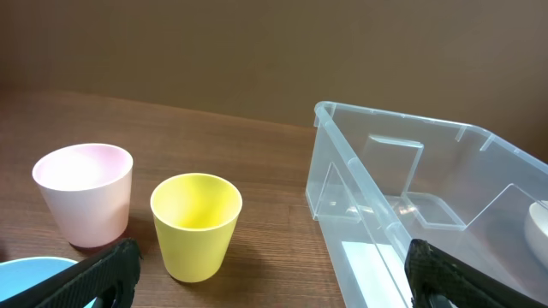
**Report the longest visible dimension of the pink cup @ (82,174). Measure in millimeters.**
Probably 101 mm.

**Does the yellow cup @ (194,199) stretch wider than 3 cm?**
Yes

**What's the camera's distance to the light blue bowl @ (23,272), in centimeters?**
The camera is 20.1 cm from the light blue bowl @ (23,272).

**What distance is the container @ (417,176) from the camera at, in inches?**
17.5 in, roughly.

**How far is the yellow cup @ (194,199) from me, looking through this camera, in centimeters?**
Roughly 27.9 cm from the viewpoint.

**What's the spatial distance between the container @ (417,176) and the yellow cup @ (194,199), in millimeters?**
My estimate is 350 mm.

